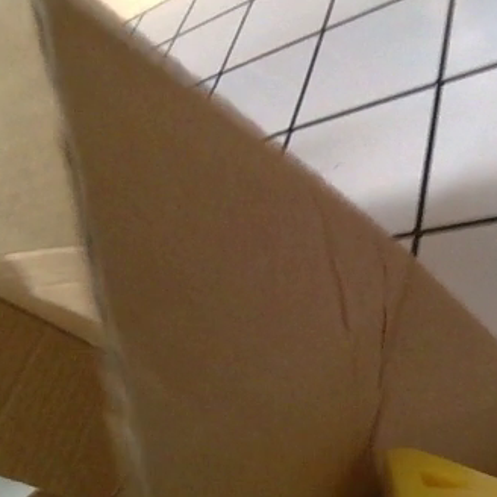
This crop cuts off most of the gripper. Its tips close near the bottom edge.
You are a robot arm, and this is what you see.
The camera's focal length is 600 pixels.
<question>The paper box seen at (229, 317) - right of the hand or not?
Options: No | Yes</question>
<answer>No</answer>
<question>The paper box seen at (229, 317) relative to the end effector axis, up/down, as seen from the wrist camera?
Options: down 4.1 centimetres | up 4.1 centimetres</question>
<answer>up 4.1 centimetres</answer>
<question>What is the distance between the camera and the paper box seen at (229, 317)?
Options: 10.0 centimetres | 6.0 centimetres</question>
<answer>6.0 centimetres</answer>
